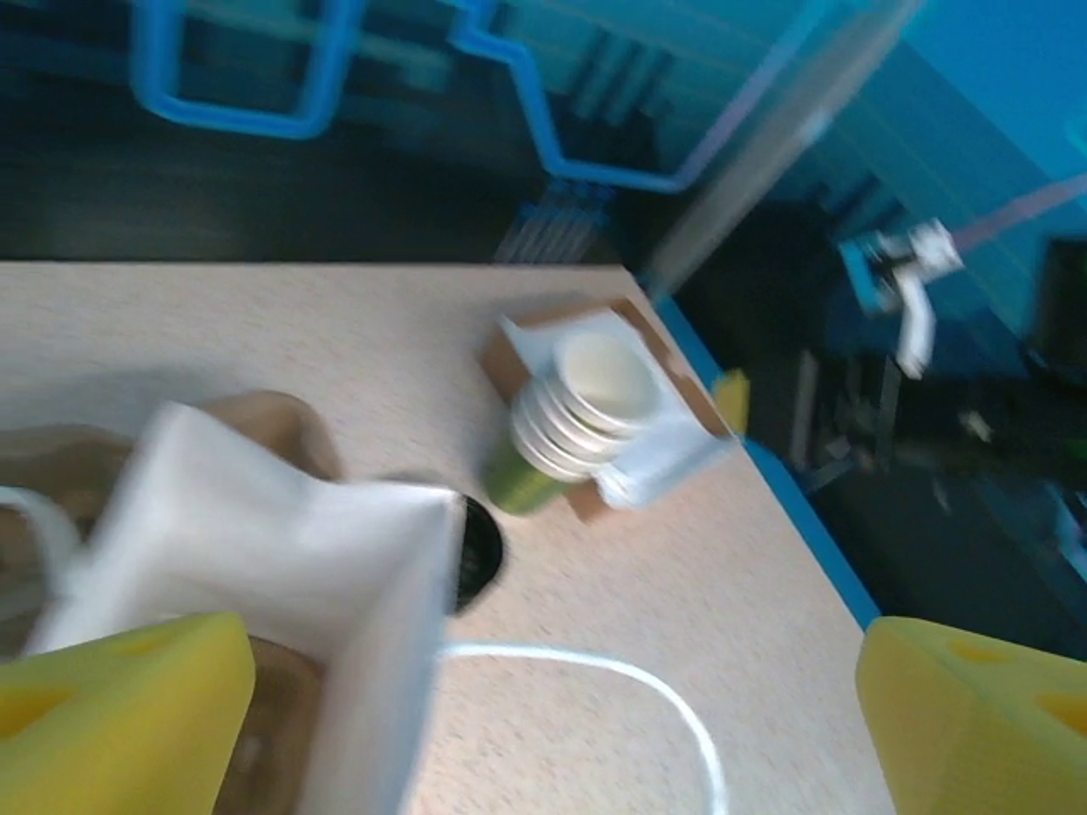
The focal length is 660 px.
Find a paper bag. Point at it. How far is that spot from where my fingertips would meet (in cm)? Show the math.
Where the fingertips would meet: at (552, 649), depth ≈ 9.3 cm
Paper bag: at (333, 573), depth ≈ 30.0 cm
Ahead = object depth − fingertip depth = 30.0 − 9.3 = 20.7 cm
Right of the fingertips ≈ -9.6 cm
Down from the fingertips ≈ 4.1 cm
Straight-line distance = √(ahead² + right² + down²) = √(20.7² + (-9.6)² + 4.1²) = 23.2 cm
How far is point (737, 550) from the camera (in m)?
0.722
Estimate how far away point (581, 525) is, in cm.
63.5
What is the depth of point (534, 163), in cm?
69.3
